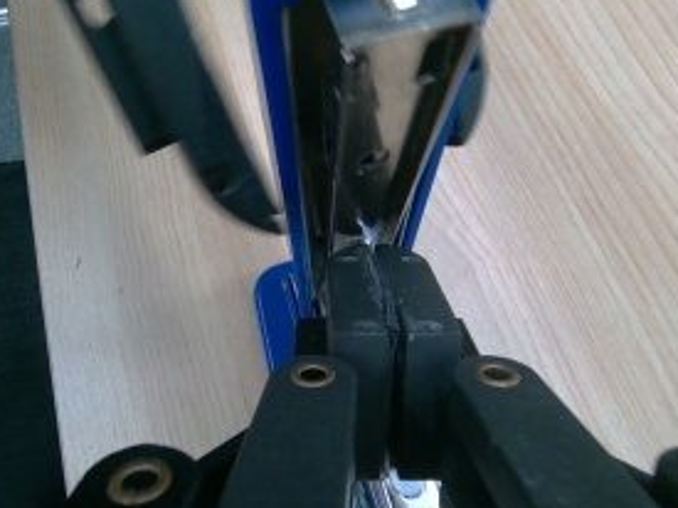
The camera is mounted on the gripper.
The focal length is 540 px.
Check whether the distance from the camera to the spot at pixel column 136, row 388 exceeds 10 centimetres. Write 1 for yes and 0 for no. 1
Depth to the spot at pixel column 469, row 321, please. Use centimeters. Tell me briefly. 17.1 centimetres from the camera.
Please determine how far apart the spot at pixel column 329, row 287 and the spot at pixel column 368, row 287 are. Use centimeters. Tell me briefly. roughly 0.6 centimetres
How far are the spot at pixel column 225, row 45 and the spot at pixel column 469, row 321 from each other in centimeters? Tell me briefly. Just about 14.3 centimetres.
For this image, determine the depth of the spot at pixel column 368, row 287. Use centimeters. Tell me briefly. Somewhere near 8.6 centimetres.
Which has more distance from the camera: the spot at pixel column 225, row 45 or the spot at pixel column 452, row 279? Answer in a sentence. The spot at pixel column 225, row 45 is further away.
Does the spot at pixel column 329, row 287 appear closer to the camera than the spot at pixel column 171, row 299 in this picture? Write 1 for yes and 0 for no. 1
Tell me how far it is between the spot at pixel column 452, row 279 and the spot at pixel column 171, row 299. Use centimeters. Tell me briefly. About 9.2 centimetres.
